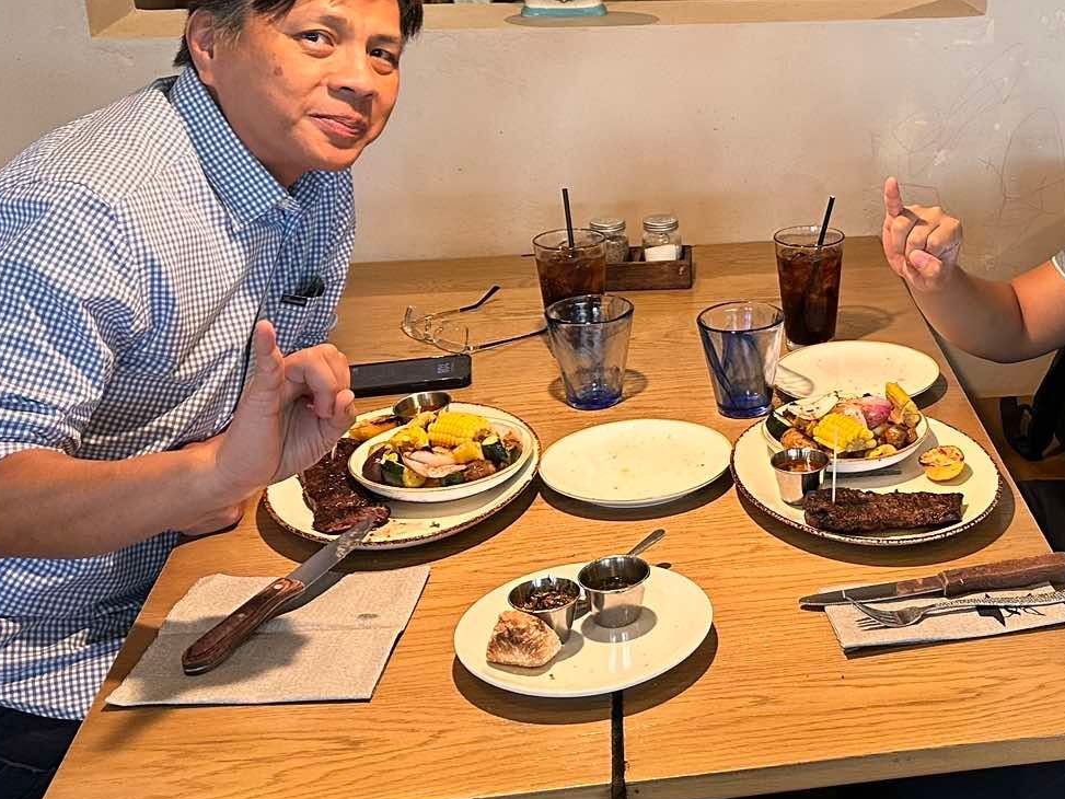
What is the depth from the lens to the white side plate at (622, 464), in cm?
136.9
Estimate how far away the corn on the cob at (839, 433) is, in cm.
132.5
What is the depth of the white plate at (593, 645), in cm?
107.1
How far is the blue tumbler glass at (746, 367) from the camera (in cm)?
147.6
